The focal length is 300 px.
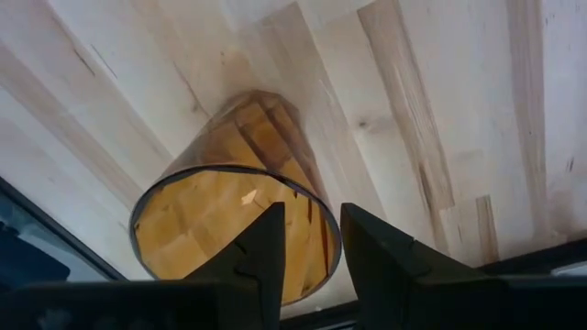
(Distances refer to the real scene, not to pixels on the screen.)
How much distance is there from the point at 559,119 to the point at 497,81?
61 mm

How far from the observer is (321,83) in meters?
0.20

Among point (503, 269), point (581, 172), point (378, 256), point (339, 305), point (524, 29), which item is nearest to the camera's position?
point (378, 256)

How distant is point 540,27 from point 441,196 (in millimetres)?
132

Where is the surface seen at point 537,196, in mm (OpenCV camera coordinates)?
(206, 27, 248)

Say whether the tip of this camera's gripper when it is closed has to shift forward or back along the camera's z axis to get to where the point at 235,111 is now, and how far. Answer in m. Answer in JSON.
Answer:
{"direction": "forward", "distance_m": 0.072}

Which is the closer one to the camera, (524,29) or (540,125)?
(524,29)

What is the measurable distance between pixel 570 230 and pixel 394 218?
16.4 cm

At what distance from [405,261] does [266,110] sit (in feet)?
0.43

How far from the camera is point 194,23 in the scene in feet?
0.58

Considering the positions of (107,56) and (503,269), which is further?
(503,269)

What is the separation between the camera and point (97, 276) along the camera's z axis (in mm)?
310

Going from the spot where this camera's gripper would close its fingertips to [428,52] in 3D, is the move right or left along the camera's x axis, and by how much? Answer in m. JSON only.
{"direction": "right", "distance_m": 0.076}

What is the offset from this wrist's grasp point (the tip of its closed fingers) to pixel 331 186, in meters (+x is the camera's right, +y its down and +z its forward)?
(0.022, -0.001, 0.135)

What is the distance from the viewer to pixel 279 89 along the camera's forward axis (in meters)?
0.20

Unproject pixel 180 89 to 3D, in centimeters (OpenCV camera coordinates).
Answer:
(-7.5, -5.1, 20.0)

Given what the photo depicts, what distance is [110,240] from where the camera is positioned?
280mm

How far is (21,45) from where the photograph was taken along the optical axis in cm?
18.7

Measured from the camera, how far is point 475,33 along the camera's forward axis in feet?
0.59

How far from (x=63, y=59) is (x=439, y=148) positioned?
0.27 m

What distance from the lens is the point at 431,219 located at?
0.864 ft

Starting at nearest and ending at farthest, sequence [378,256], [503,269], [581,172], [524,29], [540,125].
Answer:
[378,256] < [524,29] < [540,125] < [581,172] < [503,269]

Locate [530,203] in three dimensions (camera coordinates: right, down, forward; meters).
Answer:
(0.204, 0.034, 0.253)

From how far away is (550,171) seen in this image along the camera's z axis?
9.22 inches

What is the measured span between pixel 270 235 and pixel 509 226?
0.28 m

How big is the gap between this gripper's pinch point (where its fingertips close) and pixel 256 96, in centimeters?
11.6

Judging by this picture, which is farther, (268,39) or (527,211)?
(527,211)
